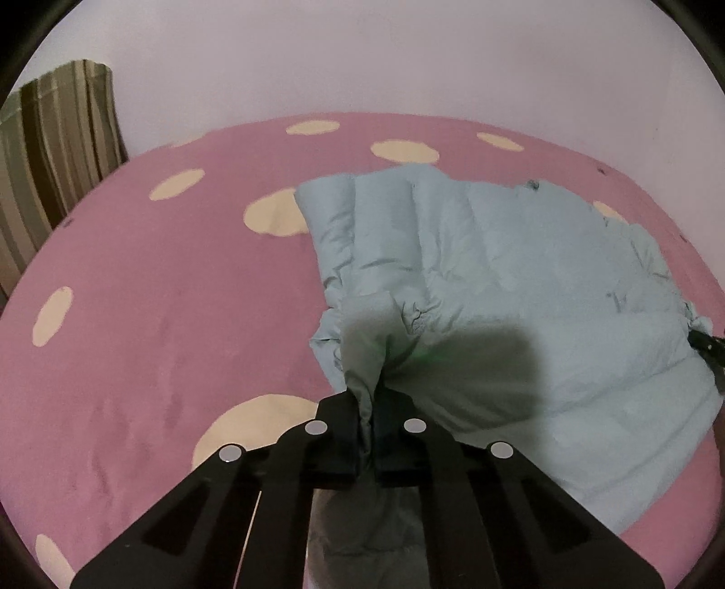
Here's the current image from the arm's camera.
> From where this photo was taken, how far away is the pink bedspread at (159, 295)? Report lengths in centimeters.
20.5 cm
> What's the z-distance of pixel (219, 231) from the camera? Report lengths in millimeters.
261 mm
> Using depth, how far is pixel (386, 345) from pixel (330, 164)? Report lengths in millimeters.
321 mm
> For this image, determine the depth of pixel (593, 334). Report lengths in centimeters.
14.0 cm
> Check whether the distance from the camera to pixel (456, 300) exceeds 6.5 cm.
yes
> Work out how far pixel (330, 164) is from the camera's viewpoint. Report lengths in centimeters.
35.5 cm
